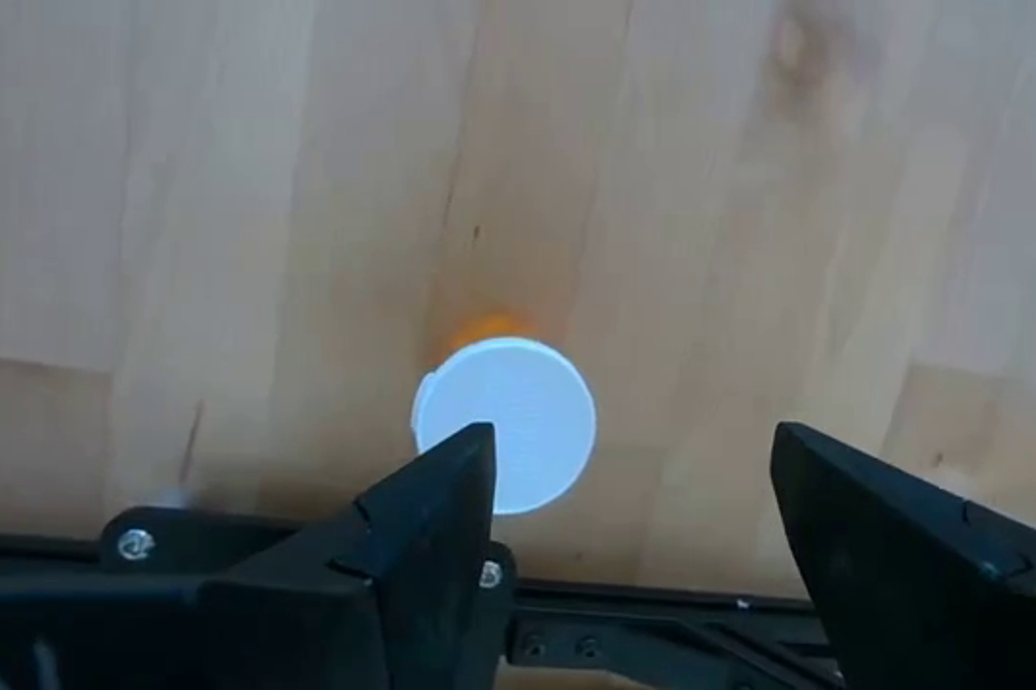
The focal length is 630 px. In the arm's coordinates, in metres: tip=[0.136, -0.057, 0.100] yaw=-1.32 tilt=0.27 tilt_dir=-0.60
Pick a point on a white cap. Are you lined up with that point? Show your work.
White cap: pixel (511, 383)
Spot straight below the gripper: (575, 390)
Gap right in the picture ~ -0.016 m
Gap up in the picture ~ 0.002 m
Picture right, in the arm's axes = (cos(yaw), sin(yaw)) = (cos(-1.32), sin(-1.32)) = (0.248, -0.969)
Picture up, in the arm's axes = (-sin(yaw), cos(yaw)) = (0.969, 0.248)
Move = gap right * picture right + gap up * picture up = -0.016 * (0.248, -0.969) + 0.002 * (0.969, 0.248) = (-0.002, 0.016) m
Goal = tip + move = (0.136, -0.057) + (-0.002, 0.016) = (0.134, -0.041) m
Distance to move = sqrt((-0.002)**2 + 0.016**2) = 0.016 m
Lined up (within 0.02 m)? 0.016 < 0.02, so yes
